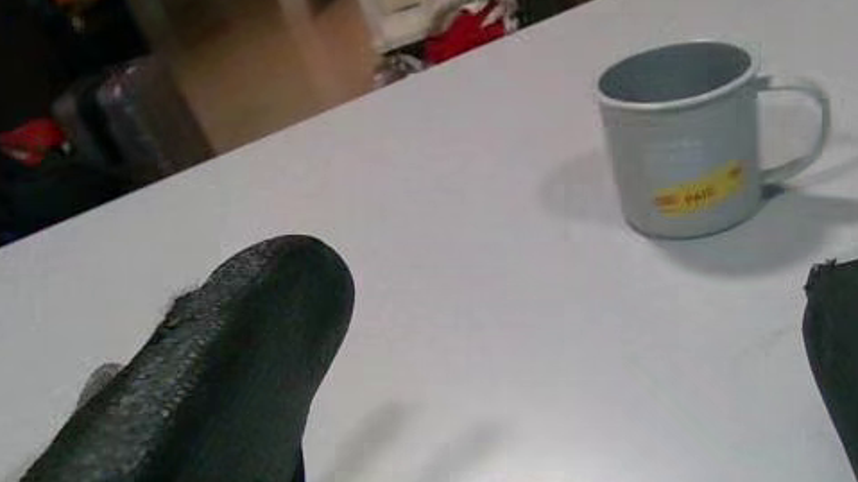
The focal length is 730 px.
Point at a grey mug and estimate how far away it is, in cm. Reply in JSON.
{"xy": [685, 138], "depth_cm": 33.8}
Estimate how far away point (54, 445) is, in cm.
6.2
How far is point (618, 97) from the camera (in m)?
0.385
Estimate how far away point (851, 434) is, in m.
0.085
